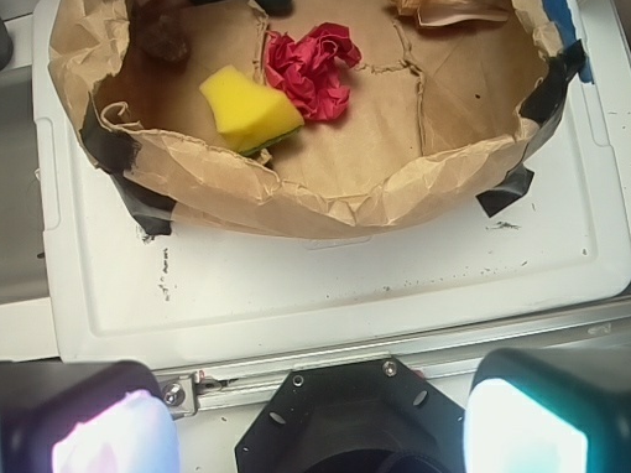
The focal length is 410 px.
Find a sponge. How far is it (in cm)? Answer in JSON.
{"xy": [251, 108], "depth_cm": 24.1}
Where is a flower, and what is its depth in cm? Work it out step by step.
Pixel: (309, 69)
Edges: (312, 29), (312, 121)
Span in pixels = 121 - 29 = 92 px
Physical span: about 5.8 cm
Depth = focal length * physical span / span in pixels = 410 * 5.8 / 92 = 25.8 cm
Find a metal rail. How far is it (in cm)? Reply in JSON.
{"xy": [448, 354], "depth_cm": 27.7}
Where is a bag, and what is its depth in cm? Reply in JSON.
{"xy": [301, 193], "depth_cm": 15.3}
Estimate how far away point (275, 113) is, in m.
0.243
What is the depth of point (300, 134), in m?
0.285
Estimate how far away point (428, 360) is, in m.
0.276
